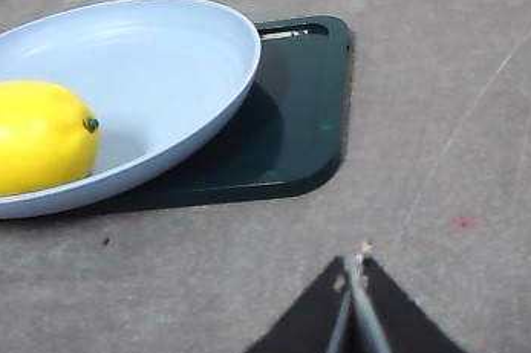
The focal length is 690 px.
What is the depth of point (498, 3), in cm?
43.8
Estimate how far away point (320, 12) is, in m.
0.464
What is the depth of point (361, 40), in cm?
42.5
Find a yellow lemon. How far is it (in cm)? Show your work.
Pixel: (14, 136)
Edges: (2, 83), (18, 192)
Size in pixels = √((18 - 2)² + (192 - 83)²) = 110 px
Actual size ≈ 5.1 cm
Distance = focal length × actual size / size in pixels = 690 × 5.1 / 110 = 32.0 cm
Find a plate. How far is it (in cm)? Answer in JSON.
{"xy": [164, 68], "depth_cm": 40.9}
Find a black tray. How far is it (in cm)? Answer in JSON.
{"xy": [280, 147], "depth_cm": 34.1}
